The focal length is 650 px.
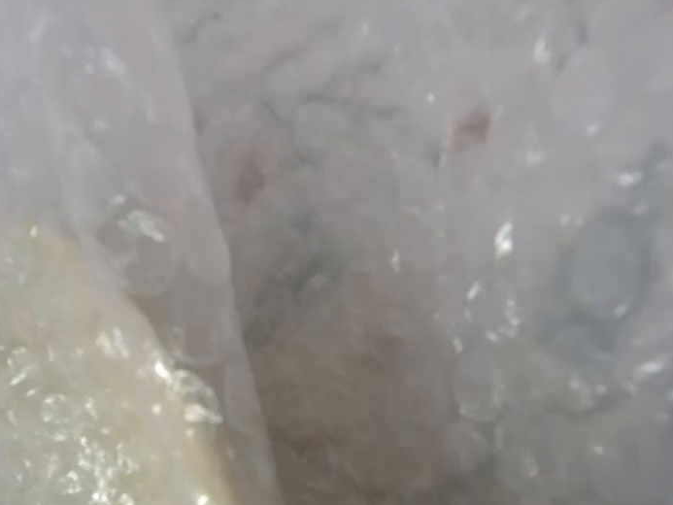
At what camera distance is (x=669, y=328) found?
90 mm

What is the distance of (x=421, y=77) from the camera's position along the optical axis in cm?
12.0

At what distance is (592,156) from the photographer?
0.100m

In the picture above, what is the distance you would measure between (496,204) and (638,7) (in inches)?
1.19

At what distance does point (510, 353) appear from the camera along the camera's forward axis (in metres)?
0.103

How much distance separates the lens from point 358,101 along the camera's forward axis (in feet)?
0.421

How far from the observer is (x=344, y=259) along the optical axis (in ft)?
0.414

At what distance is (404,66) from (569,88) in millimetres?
31

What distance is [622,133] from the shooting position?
9.8 cm

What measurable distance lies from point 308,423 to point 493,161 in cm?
5.7

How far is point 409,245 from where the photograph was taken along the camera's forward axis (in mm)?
117

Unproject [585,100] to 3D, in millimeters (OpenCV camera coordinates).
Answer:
(36, -20, 102)

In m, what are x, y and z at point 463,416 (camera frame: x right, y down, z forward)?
(0.021, 0.026, 0.107)

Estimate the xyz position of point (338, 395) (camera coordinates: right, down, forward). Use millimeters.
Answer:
(0, 26, 124)

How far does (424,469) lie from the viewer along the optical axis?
0.362 feet

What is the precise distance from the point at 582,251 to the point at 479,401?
2.7cm
